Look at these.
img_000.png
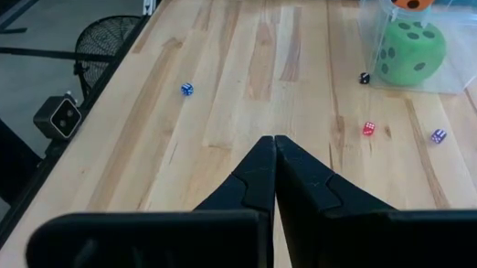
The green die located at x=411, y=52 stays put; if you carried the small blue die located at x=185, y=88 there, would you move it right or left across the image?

Right

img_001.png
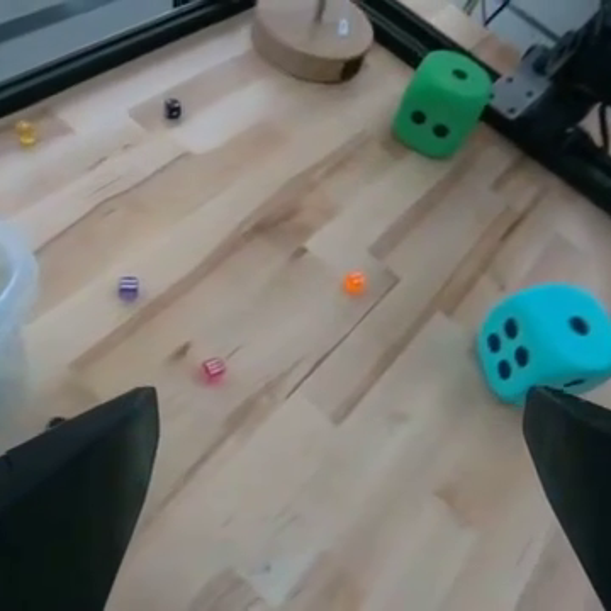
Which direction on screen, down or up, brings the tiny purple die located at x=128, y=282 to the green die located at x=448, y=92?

Up

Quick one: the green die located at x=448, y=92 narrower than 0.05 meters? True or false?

False

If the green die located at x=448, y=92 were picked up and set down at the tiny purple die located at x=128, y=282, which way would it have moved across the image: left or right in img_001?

Left

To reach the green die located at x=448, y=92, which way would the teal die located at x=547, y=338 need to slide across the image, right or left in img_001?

Left

